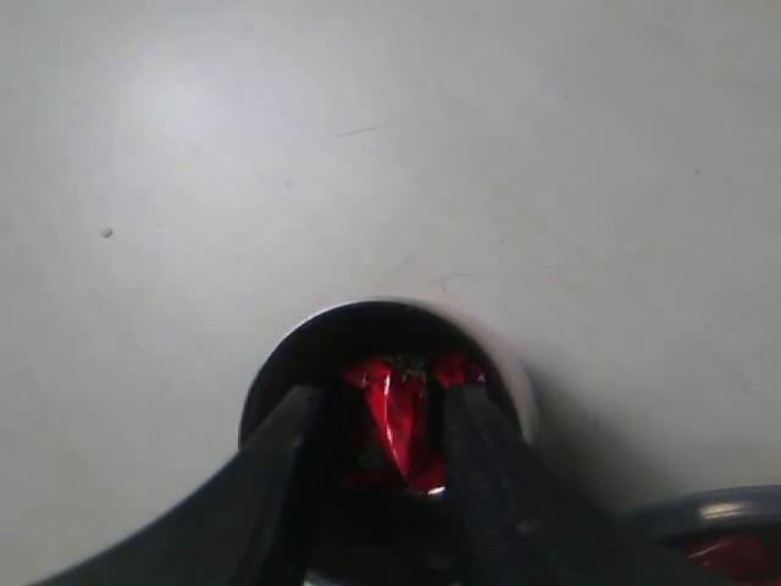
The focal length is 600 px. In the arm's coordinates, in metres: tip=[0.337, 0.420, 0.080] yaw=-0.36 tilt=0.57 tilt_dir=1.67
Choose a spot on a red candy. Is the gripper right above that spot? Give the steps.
Red candy: pixel (402, 416)
Where the gripper would land: (425, 411)
Offset right in the image ≈ -0.006 m
Offset up in the image ≈ -0.001 m
Image right, in the arm's axes = (cos(yaw), sin(yaw)) = (cos(-0.36), sin(-0.36)) = (0.936, -0.352)
Image up, in the arm's axes = (-sin(yaw), cos(yaw)) = (0.352, 0.936)
Move = offset right · image right + offset up · image up = -0.006 · (0.936, -0.352) + (-0.001) · (0.352, 0.936) = (-0.006, 0.001) m
New position = tip + move = (0.337, 0.420) + (-0.006, 0.001) = (0.331, 0.421) m
Length of the move = √((-0.006)² + 0.001²) = 0.006 m
Lined up (within 0.02 m)? 0.006 < 0.02, so yes
